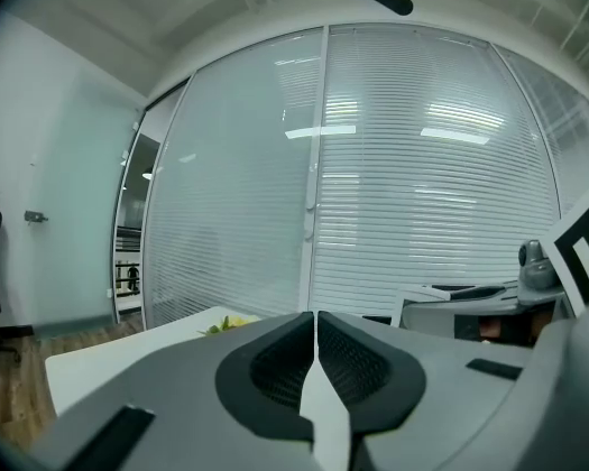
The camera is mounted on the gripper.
Prompt: The point at (214, 169): more than 60 centimeters from the lens or not?
Response: yes

Prompt: Tell me the distance between the point at (214, 169) and the point at (232, 231).
Response: 32.3 centimeters

Prompt: How much distance separates the camera from the point at (274, 153)?
Response: 63.1 centimeters

Prompt: How far off is the point at (232, 231) from whoever took this picture?
Response: 67.8 centimeters

